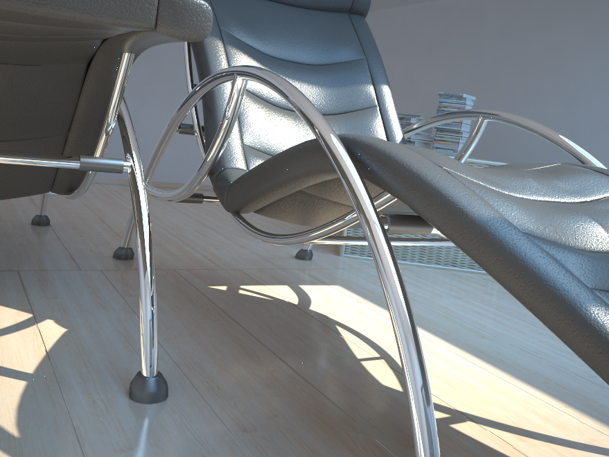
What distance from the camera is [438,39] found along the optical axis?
4.07 metres

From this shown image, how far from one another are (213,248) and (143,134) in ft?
6.59

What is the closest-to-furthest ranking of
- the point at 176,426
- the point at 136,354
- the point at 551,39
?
the point at 176,426, the point at 136,354, the point at 551,39

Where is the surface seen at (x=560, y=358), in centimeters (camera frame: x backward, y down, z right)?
(-173, 37, 73)

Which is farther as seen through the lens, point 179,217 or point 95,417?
point 179,217

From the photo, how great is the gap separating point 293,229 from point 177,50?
180cm

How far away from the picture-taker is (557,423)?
1303 millimetres

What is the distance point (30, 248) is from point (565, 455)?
1.87m

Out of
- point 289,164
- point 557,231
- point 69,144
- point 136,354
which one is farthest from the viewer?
point 69,144

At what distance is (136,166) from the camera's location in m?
1.33

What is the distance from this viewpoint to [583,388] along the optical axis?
5.00 feet

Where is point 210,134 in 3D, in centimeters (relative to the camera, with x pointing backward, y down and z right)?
(-165, -25, -25)

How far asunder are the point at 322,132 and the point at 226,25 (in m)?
0.96

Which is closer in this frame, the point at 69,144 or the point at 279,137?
the point at 69,144

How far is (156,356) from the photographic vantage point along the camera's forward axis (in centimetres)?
121

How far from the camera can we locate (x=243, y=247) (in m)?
2.73

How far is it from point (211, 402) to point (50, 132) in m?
0.74

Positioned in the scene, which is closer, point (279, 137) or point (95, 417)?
point (95, 417)

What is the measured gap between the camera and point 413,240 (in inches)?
56.7

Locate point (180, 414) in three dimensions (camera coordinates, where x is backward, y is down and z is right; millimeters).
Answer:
(-1147, 345, -230)

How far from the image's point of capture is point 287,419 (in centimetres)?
118

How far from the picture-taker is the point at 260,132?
5.70ft

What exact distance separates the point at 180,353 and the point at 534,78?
2.74m
